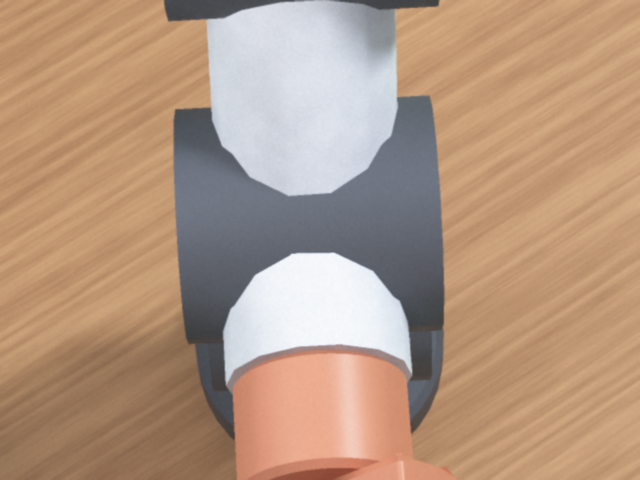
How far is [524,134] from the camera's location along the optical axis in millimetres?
1404

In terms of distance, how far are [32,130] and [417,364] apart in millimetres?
288

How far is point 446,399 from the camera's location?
1.351 metres

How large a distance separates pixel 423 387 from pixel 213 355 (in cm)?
13.9

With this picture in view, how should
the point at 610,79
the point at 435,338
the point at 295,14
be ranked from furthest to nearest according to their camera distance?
the point at 610,79
the point at 435,338
the point at 295,14

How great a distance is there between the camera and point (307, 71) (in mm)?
1003

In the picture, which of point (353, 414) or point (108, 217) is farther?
point (108, 217)

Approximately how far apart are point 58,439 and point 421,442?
184 mm

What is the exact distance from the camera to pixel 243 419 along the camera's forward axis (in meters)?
1.022

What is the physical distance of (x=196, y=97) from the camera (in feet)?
4.642

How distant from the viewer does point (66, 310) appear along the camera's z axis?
1372 millimetres

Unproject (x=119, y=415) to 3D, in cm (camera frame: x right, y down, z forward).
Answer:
(-10.2, 8.9, 135.1)

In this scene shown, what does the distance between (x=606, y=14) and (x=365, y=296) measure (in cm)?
44.7

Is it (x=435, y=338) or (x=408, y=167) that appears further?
(x=435, y=338)

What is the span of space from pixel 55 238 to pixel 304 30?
421 mm

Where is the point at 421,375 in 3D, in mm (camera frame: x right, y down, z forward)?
(47, 63, 1243)

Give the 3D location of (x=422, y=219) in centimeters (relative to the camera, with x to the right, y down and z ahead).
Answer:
(4.0, -0.8, 102.9)

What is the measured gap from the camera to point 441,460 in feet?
4.395

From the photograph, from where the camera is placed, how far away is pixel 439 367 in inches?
52.14

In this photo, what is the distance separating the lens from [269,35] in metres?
0.998

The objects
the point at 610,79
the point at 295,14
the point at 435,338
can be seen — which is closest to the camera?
the point at 295,14

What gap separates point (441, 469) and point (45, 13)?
51.8 centimetres
